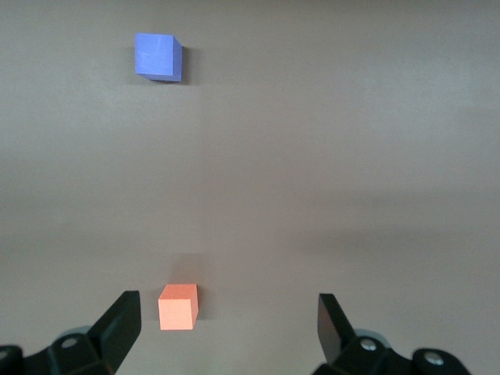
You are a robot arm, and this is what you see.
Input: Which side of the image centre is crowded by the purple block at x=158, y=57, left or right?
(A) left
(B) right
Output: A
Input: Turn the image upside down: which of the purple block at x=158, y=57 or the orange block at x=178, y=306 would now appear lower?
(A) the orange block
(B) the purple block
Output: B
